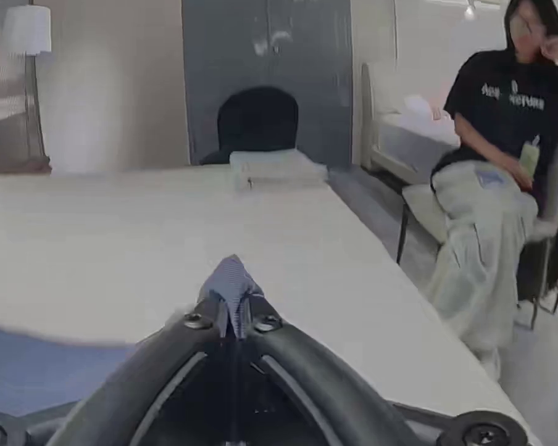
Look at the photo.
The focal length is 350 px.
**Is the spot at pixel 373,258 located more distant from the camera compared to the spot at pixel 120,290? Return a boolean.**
True

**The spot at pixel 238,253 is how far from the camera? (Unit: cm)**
The camera is 75.7 centimeters from the spot at pixel 238,253.

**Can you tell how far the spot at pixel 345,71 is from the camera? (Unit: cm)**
I'd say 284.7 centimeters.

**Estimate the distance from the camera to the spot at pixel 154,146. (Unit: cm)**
Somewhere near 283.6 centimeters.

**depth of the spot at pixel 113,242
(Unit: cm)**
77.7 centimeters from the camera.

